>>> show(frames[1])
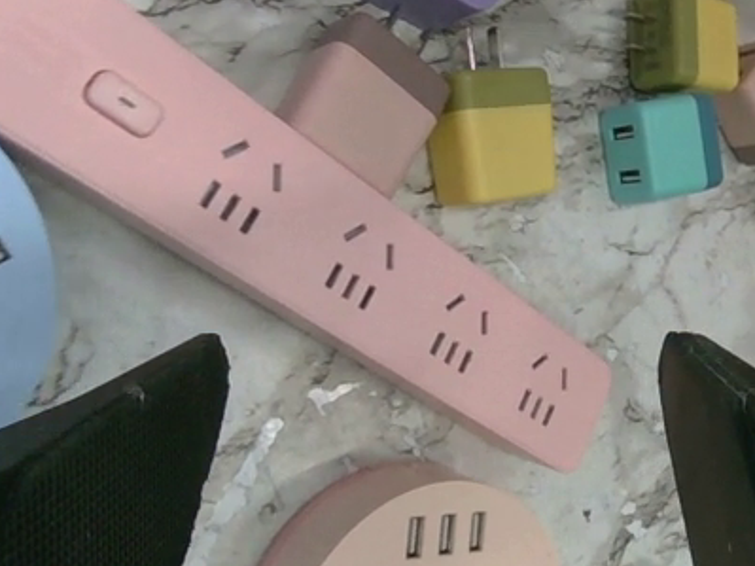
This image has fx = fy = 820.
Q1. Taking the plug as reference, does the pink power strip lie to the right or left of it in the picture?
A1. left

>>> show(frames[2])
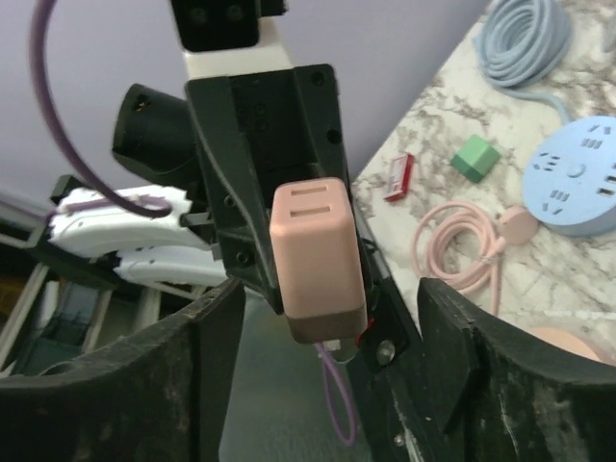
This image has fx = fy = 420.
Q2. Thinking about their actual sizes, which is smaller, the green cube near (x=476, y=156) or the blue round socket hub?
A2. green cube

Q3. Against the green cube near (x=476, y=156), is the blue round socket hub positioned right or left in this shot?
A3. right

